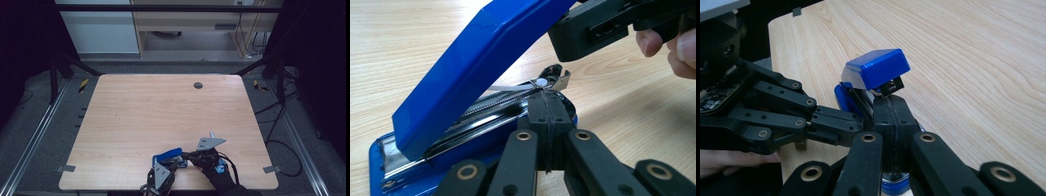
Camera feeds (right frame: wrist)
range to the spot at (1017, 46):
21.3 cm
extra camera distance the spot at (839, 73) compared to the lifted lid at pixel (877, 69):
15.0 cm
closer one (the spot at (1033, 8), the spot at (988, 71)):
the spot at (988, 71)
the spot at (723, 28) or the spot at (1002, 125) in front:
the spot at (723, 28)
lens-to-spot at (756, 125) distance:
11.6 cm
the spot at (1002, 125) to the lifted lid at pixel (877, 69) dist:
13.2 cm
